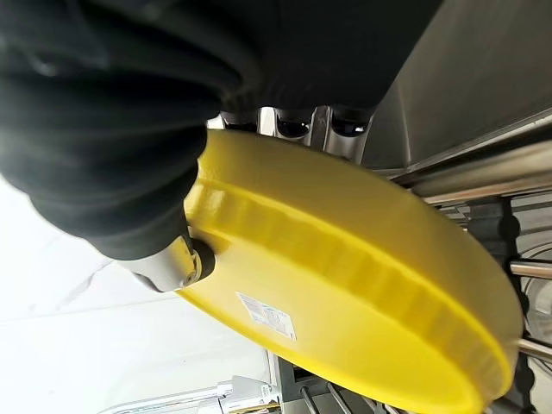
what is distance of the point at x=500, y=133 to the camera
Give it in cm.

13.2cm

Guess how far the point at x=542, y=36 is from the lens. Give it in cm.

13.0cm

distance from camera to the point at x=210, y=196 (cm)?

9.7cm

If I'm looking through this camera, how far away is the point at x=292, y=254 (cm)?

8.7cm

Depth check: is the point at x=511, y=183 in front of the point at x=380, y=48 from the camera's point of view? True or false?

false

